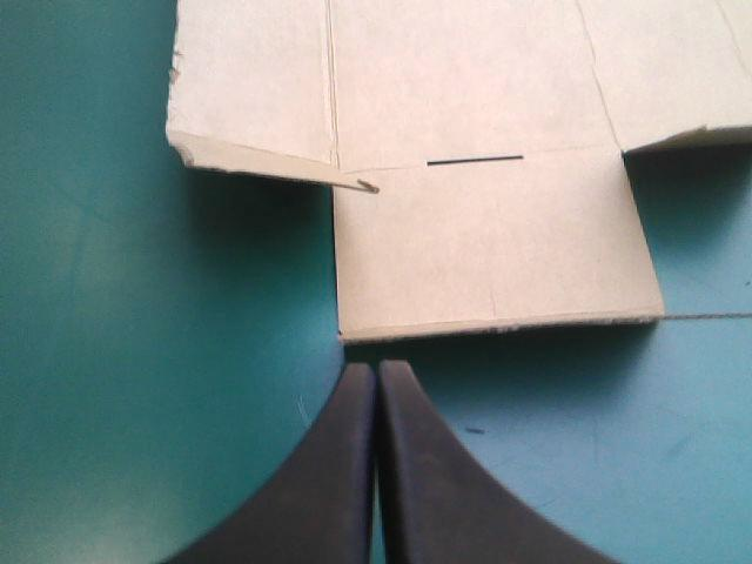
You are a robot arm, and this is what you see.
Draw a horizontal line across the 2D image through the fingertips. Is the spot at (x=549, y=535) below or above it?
Below
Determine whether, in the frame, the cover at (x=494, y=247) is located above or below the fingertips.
Above
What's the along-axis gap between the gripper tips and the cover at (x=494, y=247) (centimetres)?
Around 21.7 cm
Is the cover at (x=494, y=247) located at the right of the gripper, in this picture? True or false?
True
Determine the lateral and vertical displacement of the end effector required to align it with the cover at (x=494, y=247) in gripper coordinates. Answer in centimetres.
Right: 7.2 cm / down: 4.5 cm
